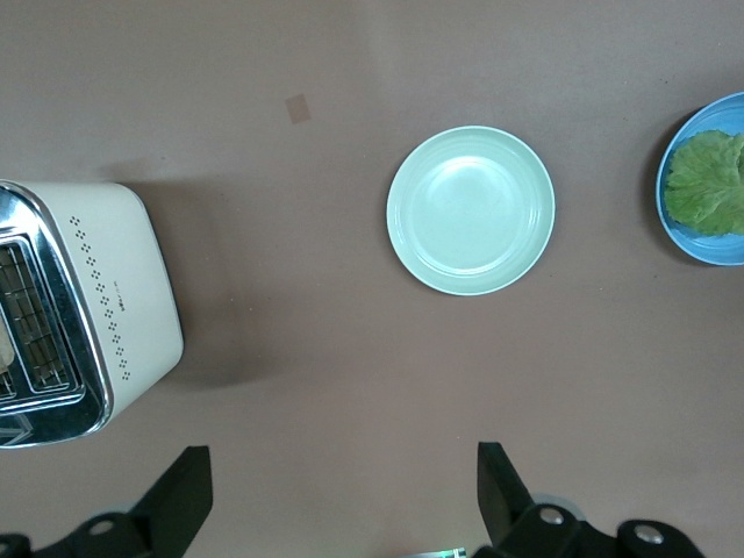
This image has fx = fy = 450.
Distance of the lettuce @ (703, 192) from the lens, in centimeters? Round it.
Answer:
51cm
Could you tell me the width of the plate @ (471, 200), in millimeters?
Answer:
198mm
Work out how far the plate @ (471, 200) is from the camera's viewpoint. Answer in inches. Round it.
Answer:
21in
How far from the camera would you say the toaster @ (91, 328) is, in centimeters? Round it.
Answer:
41cm
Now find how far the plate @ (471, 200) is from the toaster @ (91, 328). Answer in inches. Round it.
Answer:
17in
